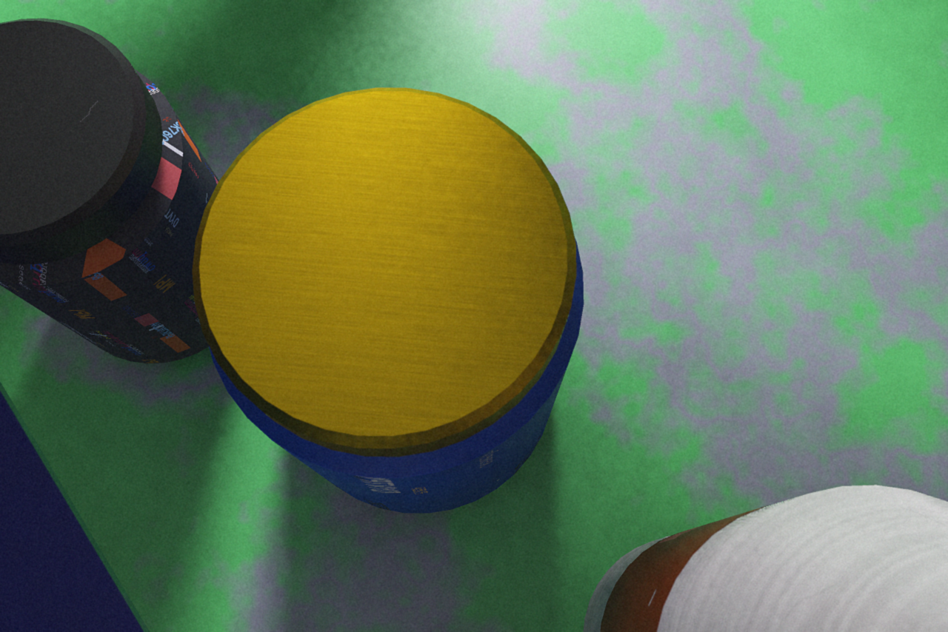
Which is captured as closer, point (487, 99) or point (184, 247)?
point (184, 247)

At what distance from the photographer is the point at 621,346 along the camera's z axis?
289 millimetres

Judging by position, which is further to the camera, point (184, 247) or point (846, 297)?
point (846, 297)

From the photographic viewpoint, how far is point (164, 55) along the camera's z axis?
1.054 ft

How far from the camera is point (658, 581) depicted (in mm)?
173

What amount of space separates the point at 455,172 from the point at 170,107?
8.4 centimetres

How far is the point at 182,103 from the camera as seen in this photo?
0.316m

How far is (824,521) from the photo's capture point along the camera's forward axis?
127 mm

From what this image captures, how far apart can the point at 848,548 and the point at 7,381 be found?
0.259m

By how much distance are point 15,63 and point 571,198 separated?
16.9 centimetres

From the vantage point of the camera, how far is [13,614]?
3.353 ft

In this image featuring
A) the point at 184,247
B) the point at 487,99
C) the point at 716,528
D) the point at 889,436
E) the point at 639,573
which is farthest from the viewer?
the point at 487,99

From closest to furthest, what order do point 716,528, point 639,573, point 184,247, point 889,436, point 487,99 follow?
1. point 716,528
2. point 639,573
3. point 184,247
4. point 889,436
5. point 487,99

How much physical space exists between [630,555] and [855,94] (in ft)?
0.586

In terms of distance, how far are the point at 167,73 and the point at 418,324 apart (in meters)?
0.195

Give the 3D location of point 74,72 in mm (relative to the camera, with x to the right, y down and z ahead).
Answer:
(-89, -54, 204)

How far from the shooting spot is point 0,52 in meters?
0.205

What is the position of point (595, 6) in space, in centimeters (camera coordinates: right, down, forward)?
(4.3, -11.0, 32.5)

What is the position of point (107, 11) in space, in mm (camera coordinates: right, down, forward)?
(-131, -109, 327)

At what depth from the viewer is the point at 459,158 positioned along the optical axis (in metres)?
0.184

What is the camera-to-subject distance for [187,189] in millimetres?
224

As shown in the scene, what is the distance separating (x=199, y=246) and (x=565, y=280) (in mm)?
72

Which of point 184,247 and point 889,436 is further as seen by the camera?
point 889,436
